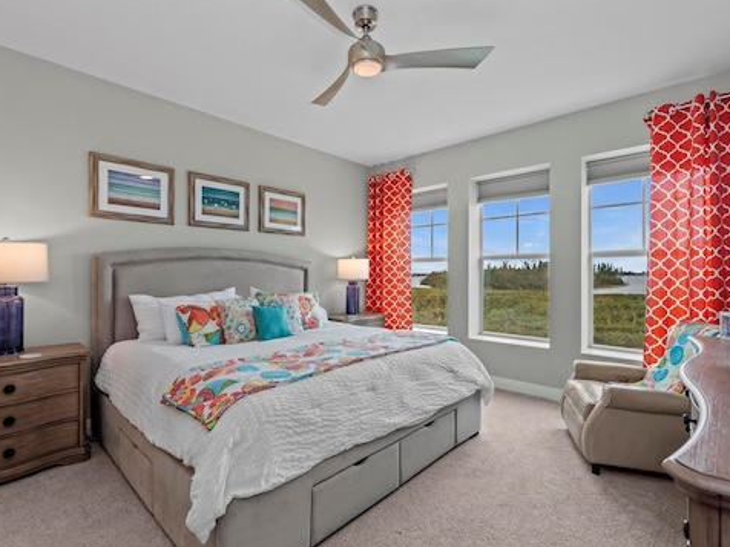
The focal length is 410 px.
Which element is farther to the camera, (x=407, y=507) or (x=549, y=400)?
(x=549, y=400)

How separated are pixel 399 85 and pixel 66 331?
3.16m

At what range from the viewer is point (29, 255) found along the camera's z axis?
260 centimetres

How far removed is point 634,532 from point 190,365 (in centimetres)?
243

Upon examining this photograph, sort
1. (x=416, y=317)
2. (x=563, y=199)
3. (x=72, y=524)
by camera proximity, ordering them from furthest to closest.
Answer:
(x=416, y=317)
(x=563, y=199)
(x=72, y=524)

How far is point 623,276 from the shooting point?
12.2ft

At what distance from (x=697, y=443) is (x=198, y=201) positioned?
3852mm

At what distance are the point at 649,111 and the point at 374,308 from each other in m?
3.53

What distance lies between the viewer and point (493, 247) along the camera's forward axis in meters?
4.65

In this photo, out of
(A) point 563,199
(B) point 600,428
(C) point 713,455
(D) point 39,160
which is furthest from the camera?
(A) point 563,199

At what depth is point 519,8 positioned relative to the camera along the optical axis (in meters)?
2.27

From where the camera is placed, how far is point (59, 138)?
3035mm

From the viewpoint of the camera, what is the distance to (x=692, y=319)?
9.76 feet

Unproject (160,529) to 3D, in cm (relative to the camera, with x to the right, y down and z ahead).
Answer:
(-101, 126, 206)

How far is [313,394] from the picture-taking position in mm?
1937

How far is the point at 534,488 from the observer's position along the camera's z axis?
2405 mm

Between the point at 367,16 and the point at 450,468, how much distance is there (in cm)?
279

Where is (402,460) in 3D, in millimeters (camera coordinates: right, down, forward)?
(224, 1102, 2427)

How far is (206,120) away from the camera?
3848mm

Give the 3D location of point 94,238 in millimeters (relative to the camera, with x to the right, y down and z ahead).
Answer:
(-2119, -281, 3235)

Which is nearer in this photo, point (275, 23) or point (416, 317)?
point (275, 23)

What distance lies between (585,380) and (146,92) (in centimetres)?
426

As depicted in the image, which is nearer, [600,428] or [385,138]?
[600,428]
